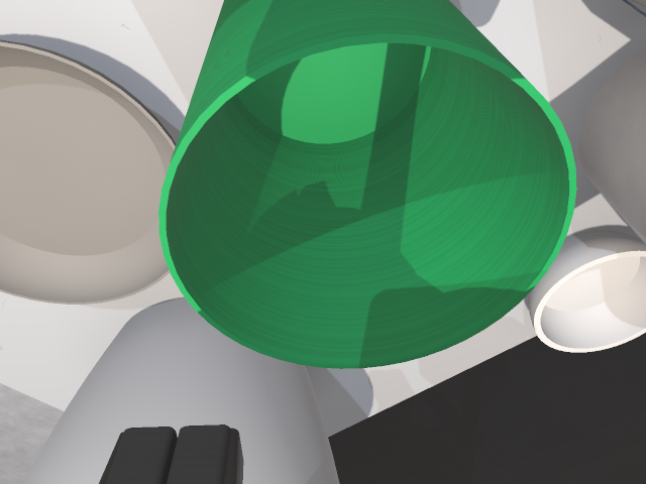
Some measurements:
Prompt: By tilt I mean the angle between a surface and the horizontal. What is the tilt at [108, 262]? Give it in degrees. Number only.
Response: 39

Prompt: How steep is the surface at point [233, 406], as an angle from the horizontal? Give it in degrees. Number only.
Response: 82

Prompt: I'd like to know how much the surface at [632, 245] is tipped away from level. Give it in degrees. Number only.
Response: 83

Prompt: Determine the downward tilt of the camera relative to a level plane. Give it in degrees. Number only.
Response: 50

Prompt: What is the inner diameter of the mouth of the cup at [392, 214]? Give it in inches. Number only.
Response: 4

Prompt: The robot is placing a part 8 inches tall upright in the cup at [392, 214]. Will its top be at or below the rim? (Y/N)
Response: N

